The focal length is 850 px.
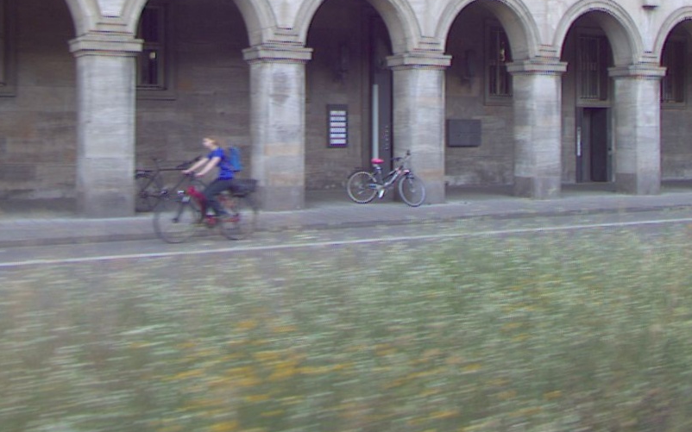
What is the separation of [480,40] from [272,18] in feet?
30.2

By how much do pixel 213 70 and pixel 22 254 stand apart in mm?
9688

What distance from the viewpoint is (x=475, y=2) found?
2410cm

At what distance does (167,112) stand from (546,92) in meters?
9.24

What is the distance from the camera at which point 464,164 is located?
80.0 ft

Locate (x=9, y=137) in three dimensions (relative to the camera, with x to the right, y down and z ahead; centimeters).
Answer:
(-717, -157, 1753)

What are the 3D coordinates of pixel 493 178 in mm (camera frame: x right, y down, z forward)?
(4050, -1014, 24057)

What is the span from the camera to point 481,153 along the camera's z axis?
24637 mm

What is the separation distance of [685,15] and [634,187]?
17.7 feet

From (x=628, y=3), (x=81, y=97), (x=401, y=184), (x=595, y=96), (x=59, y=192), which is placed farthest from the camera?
(x=595, y=96)

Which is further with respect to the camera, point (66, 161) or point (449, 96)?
point (449, 96)

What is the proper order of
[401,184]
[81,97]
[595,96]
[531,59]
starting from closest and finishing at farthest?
1. [81,97]
2. [401,184]
3. [531,59]
4. [595,96]

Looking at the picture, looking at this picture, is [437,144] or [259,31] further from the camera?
[437,144]

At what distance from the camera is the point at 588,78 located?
2707cm

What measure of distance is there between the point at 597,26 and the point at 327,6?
391 inches

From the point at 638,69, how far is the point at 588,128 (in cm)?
505

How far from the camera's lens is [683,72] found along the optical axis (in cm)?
2926

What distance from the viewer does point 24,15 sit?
1743 centimetres

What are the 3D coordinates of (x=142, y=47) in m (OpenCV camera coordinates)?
(-4.61, -3.66, 18.74)

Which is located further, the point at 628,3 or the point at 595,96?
the point at 595,96

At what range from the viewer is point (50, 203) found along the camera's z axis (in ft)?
53.0

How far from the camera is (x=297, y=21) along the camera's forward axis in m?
17.1

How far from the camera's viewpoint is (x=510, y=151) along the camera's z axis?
2144cm
